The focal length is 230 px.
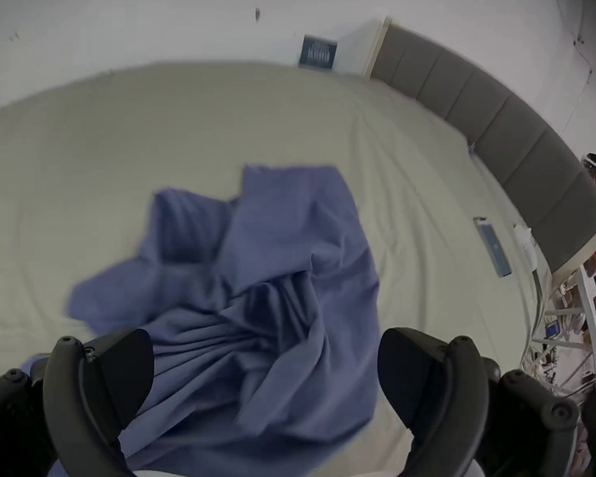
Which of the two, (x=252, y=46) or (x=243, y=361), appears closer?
(x=243, y=361)

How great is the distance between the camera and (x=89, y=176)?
275mm

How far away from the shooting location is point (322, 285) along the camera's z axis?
0.267 meters

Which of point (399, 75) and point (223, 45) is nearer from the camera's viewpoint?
point (223, 45)

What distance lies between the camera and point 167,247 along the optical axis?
242mm

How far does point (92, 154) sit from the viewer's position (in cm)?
30.7

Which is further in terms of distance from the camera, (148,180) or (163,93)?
(163,93)

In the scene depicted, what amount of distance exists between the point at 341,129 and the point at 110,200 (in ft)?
1.860

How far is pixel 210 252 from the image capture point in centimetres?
25.5

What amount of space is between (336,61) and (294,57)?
226 millimetres

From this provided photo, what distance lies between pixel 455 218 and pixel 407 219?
0.586ft

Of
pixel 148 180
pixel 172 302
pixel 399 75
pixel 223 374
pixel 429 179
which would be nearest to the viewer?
pixel 223 374

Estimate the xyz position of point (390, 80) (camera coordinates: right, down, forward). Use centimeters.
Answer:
(45.8, -71.6, 85.0)

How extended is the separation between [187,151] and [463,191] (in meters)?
0.723

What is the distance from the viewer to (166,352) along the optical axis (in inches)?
6.65

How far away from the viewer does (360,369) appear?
0.209m

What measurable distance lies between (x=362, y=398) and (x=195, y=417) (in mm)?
158

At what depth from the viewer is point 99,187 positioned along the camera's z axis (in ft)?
0.880

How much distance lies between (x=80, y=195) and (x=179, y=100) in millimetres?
438

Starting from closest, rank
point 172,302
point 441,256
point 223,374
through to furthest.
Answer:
point 223,374, point 172,302, point 441,256

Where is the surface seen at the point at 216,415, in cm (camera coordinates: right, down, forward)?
(-6.4, 15.6, 15.2)

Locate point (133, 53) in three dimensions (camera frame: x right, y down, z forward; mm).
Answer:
(-587, -686, 500)

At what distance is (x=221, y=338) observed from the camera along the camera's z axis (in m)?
0.192
